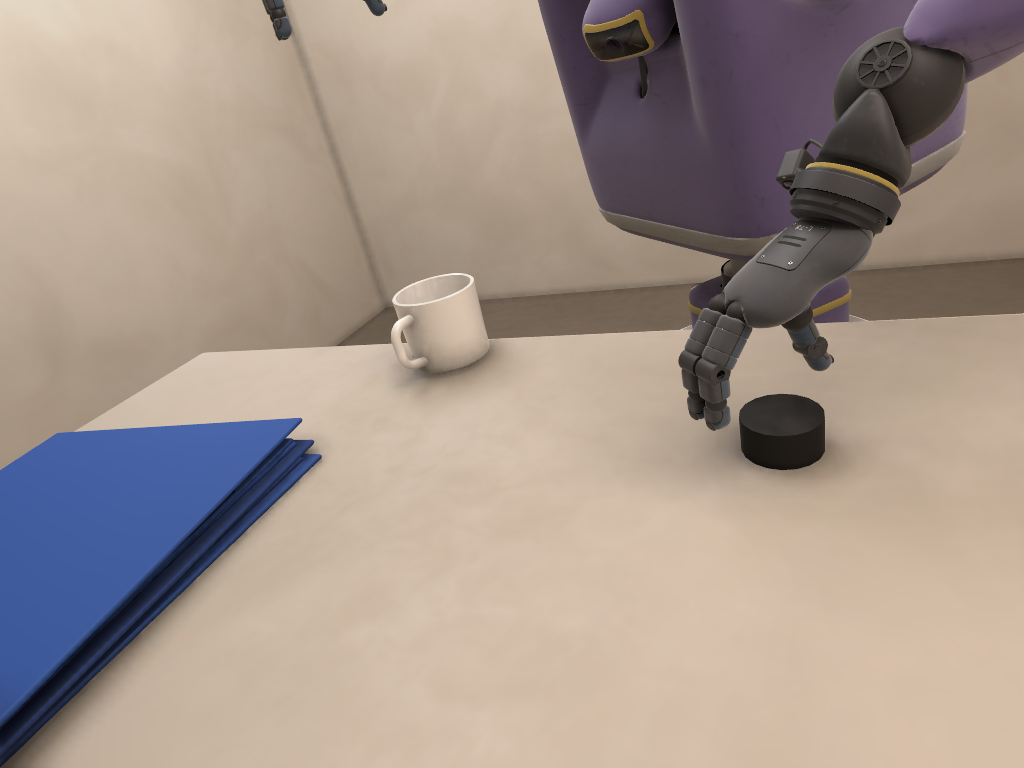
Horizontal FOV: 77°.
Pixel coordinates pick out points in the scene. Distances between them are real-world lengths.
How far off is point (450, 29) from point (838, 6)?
2411 mm

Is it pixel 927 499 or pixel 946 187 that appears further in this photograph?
pixel 946 187

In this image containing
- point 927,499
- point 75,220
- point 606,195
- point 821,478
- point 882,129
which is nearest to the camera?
point 882,129

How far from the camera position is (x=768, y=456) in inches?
18.47

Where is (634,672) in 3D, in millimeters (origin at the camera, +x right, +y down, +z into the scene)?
(67, 158, 350)

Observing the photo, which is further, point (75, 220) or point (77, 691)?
point (75, 220)

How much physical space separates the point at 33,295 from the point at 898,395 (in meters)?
2.315

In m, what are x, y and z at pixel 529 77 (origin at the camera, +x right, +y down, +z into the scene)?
(0.074, -1.288, 2.679)

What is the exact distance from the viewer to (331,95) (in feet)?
10.027

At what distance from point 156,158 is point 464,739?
8.465 ft

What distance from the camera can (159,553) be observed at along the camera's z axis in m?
0.494

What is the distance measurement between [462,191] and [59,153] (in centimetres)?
159.0

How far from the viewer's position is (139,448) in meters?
0.679

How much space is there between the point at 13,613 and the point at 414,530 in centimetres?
29.6

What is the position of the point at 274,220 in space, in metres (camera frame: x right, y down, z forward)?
(-1.060, -0.730, 2.845)

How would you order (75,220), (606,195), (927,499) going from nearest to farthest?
(927,499) → (606,195) → (75,220)

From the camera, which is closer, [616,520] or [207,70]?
[616,520]

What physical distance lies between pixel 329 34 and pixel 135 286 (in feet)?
4.902

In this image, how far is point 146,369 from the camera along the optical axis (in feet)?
7.518

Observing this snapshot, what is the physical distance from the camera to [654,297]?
281.7 centimetres

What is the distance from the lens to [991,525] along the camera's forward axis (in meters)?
0.383

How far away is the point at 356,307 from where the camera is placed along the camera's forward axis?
3348 mm

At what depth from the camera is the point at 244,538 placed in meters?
0.548
